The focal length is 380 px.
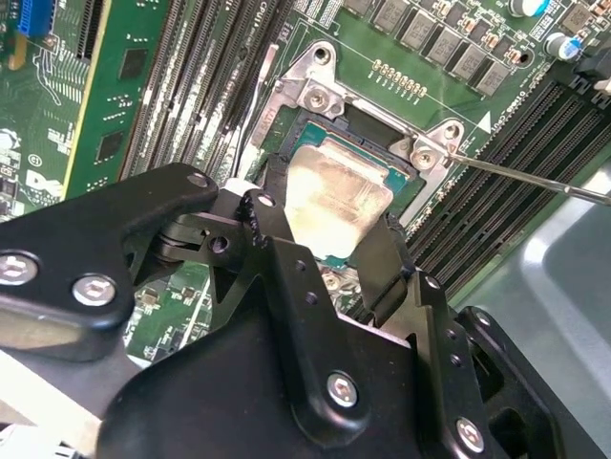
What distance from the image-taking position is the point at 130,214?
80 mm

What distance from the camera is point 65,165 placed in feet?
0.495

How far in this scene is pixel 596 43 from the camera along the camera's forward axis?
4.79 inches

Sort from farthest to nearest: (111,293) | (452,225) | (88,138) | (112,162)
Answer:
(452,225) → (112,162) → (88,138) → (111,293)

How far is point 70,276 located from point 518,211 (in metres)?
0.163

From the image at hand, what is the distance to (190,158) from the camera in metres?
0.147

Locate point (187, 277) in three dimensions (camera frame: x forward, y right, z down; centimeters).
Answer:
(18.3, -5.6, 2.4)

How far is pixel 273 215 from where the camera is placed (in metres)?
0.106

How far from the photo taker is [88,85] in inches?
3.99

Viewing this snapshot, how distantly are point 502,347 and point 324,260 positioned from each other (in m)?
0.080

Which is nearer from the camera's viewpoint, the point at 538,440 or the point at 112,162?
the point at 538,440

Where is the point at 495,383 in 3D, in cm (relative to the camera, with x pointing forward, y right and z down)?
(10.0, 5.1, 4.2)

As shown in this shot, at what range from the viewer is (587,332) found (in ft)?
0.436

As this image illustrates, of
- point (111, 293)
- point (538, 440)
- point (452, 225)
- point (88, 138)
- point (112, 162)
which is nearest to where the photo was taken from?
point (111, 293)

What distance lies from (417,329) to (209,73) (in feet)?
0.346

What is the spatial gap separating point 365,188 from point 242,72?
6.1 centimetres

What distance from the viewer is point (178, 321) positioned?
0.656 feet

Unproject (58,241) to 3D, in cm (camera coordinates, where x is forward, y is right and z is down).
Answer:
(6.5, -4.2, 0.2)

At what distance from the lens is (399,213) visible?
16.2 cm

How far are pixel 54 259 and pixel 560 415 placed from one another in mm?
111

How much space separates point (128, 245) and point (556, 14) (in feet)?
0.473

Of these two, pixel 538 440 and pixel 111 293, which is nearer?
pixel 111 293

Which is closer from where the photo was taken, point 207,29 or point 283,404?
point 283,404
